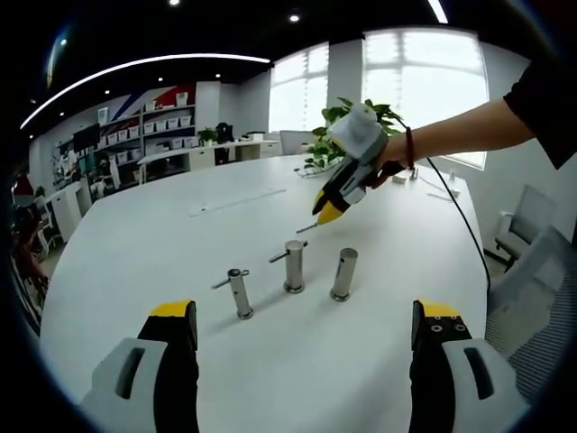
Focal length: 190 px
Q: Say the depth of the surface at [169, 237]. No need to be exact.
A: 32 centimetres
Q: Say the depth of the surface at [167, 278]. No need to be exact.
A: 22 centimetres
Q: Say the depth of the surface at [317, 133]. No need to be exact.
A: 80 centimetres
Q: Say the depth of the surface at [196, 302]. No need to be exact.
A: 19 centimetres
